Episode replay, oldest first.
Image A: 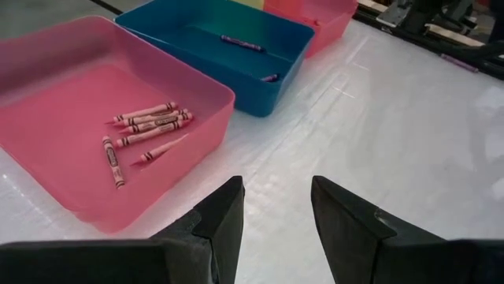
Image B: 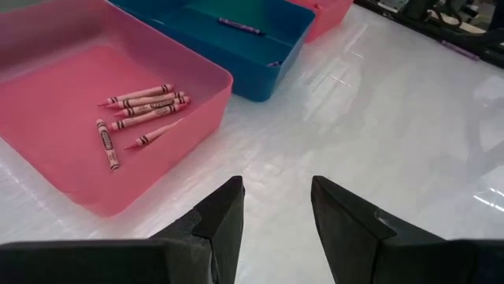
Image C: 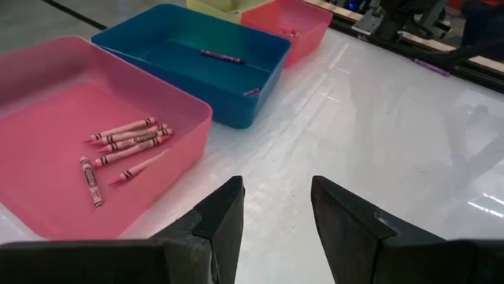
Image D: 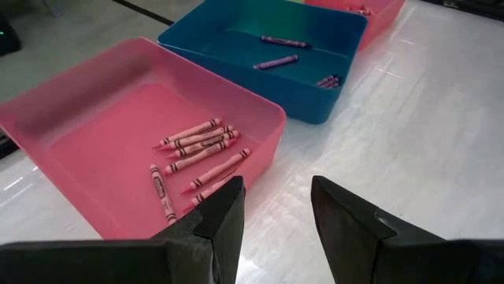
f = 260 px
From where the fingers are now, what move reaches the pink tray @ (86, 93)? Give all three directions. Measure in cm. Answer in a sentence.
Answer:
Along the gripper's own axes, the pink tray @ (86, 93) is offset from the fingertips by 23 cm to the left, 0 cm up and 24 cm forward.
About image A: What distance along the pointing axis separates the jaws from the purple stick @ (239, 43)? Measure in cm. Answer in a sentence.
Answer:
Along the gripper's pointing direction, the purple stick @ (239, 43) lies ahead of the fingertips by 43 cm.
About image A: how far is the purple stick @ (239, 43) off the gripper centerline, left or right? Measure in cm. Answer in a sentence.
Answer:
For the fingers to line up with the purple stick @ (239, 43), the hand should shift 4 cm to the left.
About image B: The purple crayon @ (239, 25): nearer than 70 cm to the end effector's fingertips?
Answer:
Yes
